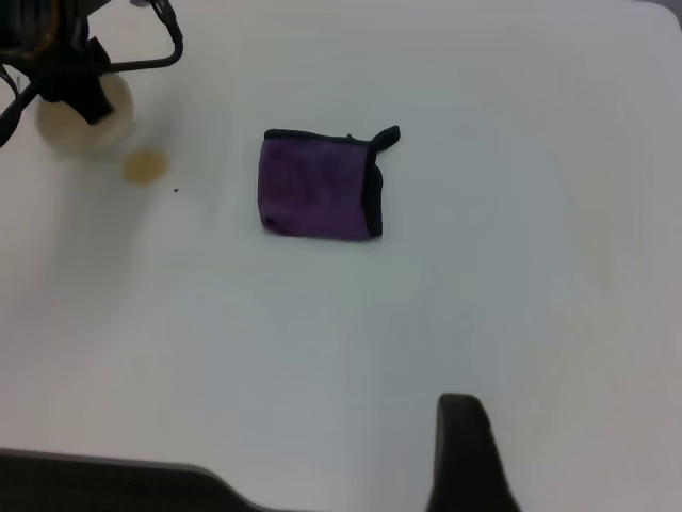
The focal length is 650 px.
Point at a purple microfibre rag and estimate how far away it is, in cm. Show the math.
Position in the image: (321, 184)
Edges: (259, 183), (382, 183)
Span in pixels = 382 - 259 = 123 px
Physical span ≈ 10.9 cm
Depth = focal length * physical span / span in pixels = 650 * 10.9 / 123 = 57.6 cm
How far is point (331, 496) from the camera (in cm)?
45.8
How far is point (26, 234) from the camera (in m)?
0.563
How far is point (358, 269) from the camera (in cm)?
55.3
